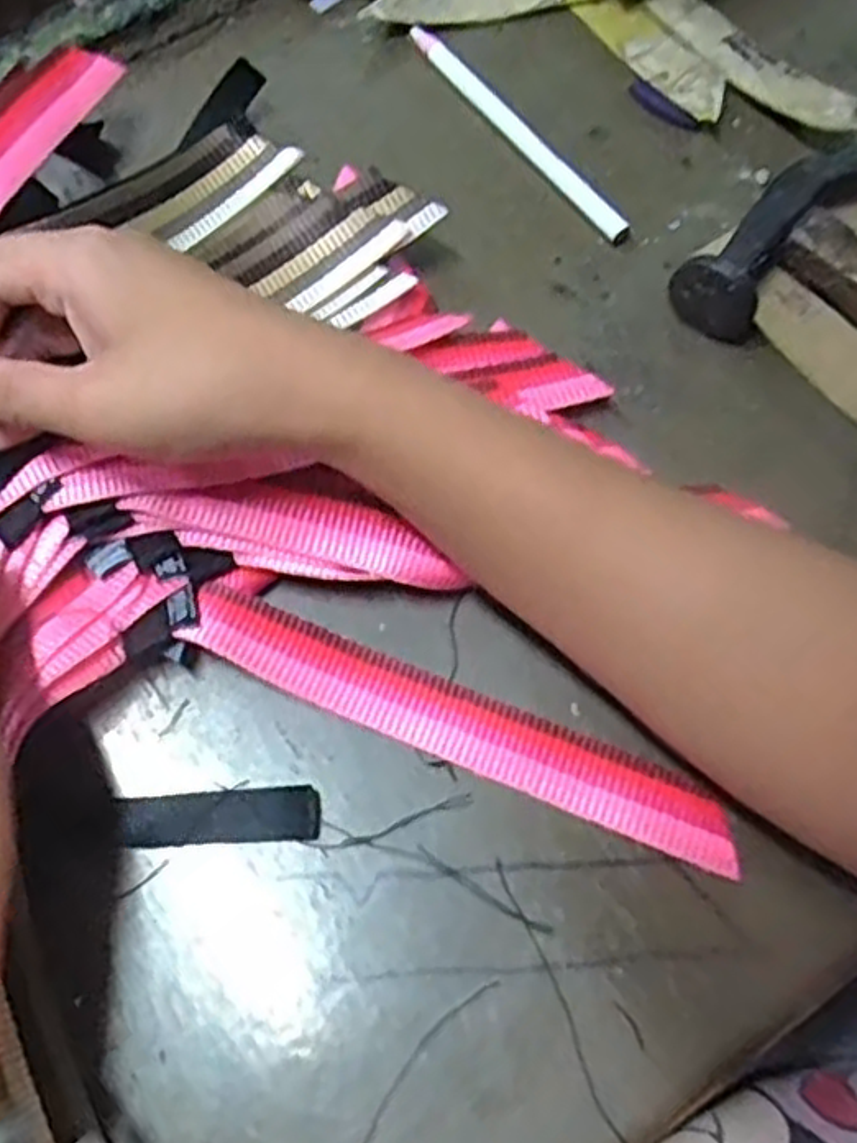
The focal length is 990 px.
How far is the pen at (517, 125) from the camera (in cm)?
41.4
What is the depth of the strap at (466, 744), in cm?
31.3
